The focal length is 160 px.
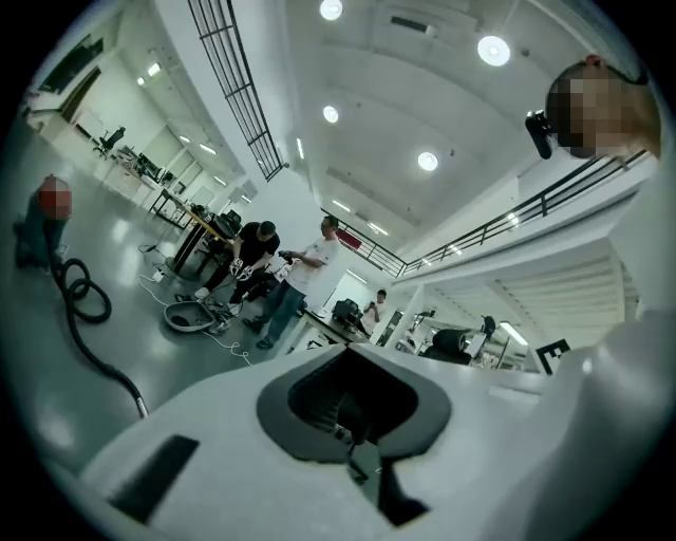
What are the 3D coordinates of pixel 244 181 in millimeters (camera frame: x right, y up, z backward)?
(-2801, 2545, -3892)

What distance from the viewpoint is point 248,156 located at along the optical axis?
3.522 metres

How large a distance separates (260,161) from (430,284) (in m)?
5.995

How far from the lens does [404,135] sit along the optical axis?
361.1 centimetres

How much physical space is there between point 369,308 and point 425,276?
6.154 feet

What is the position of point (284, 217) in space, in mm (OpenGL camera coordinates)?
(-1679, 1540, -4499)

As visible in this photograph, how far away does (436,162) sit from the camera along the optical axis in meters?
3.073

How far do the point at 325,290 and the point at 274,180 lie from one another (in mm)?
4008

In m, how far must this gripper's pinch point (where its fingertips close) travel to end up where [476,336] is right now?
2.152

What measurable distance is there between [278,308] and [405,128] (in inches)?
207.19

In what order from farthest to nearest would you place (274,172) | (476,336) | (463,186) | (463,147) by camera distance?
1. (274,172)
2. (463,186)
3. (463,147)
4. (476,336)

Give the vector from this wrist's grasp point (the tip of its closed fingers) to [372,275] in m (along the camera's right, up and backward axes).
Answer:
(1.195, -0.201, -5.948)

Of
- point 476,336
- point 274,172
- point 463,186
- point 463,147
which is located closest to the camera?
point 476,336

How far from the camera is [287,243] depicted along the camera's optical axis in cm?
438.2

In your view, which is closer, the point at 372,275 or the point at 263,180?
the point at 263,180

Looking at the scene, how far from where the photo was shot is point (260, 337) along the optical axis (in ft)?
5.815

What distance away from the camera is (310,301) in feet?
13.892

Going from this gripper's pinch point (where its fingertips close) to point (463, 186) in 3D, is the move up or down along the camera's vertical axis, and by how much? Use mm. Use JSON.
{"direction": "up", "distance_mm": 2441}

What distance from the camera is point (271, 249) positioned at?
1.795 metres

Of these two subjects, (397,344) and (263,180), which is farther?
(263,180)

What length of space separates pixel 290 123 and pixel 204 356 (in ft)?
22.988

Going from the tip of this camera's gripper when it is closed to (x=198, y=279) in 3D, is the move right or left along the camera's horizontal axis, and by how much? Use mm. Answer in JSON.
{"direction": "left", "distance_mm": 2059}

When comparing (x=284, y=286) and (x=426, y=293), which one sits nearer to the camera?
(x=284, y=286)

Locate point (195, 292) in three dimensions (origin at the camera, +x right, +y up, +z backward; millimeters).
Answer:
(-1757, -286, -1535)

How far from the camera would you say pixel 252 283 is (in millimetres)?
2772

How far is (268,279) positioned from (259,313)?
70.1cm

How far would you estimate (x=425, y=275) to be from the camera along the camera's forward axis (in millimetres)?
3688
